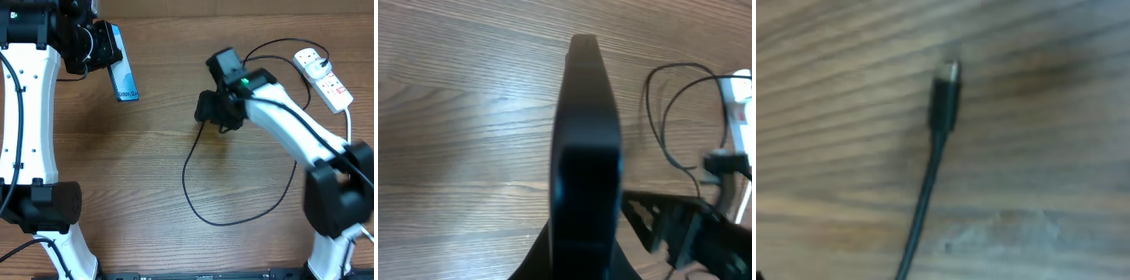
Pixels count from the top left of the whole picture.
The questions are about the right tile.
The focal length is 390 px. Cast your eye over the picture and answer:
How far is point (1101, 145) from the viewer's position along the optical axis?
15.0 centimetres

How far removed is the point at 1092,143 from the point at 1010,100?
3.5cm

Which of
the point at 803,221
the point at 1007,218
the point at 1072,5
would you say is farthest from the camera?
the point at 803,221

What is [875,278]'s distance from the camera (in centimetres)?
18.6

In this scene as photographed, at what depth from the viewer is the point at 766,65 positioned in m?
0.17

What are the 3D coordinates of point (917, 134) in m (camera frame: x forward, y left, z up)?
(0.164, 0.011, 0.002)

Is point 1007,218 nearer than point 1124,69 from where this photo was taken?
No

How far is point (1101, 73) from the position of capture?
0.14 metres

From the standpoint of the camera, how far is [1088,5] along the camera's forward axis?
0.14m

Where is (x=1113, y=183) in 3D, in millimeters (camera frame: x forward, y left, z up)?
(152, -64, -17)

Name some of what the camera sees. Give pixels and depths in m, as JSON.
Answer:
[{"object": "charger", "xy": [914, 227], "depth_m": 0.174}]

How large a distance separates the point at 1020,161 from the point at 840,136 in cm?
7.9

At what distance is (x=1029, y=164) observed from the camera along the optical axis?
0.516 feet

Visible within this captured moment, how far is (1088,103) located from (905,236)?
9.6 centimetres

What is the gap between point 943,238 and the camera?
173mm

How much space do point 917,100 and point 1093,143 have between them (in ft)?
0.23

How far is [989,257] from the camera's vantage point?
17.0cm

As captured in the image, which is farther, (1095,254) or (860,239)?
(860,239)
